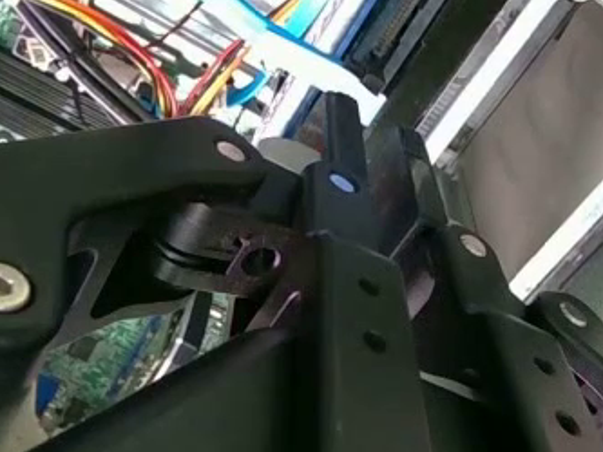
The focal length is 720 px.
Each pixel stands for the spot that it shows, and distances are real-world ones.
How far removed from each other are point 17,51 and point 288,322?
0.929 ft

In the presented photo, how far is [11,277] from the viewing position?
2.86 inches

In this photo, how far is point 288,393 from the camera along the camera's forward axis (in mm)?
80

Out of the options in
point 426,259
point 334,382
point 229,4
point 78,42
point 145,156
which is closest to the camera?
point 334,382

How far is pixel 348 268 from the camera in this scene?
9.4 cm

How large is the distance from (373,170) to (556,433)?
0.273 feet

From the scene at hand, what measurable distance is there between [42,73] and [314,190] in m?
0.260

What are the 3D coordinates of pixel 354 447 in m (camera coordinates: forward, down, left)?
(0.068, 0.021, -0.005)

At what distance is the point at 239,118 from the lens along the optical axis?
293mm

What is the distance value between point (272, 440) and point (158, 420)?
0.47 inches

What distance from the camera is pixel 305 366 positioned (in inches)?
3.21

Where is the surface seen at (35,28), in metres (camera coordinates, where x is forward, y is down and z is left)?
(0.257, -0.072, 0.096)

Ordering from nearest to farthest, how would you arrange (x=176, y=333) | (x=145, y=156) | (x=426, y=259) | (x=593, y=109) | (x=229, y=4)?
(x=145, y=156) → (x=426, y=259) → (x=229, y=4) → (x=593, y=109) → (x=176, y=333)

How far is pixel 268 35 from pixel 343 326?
4.08 inches

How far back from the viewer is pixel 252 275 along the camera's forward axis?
0.114 m

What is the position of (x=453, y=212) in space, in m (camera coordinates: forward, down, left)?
(0.138, -0.003, -0.029)

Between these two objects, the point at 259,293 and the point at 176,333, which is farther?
the point at 176,333

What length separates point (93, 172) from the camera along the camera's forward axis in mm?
93

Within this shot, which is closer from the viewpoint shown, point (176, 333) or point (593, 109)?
point (593, 109)

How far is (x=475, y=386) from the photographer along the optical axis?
0.097 metres

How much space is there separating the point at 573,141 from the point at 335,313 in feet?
0.646

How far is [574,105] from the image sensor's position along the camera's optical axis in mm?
263

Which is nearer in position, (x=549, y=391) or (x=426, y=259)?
(x=549, y=391)
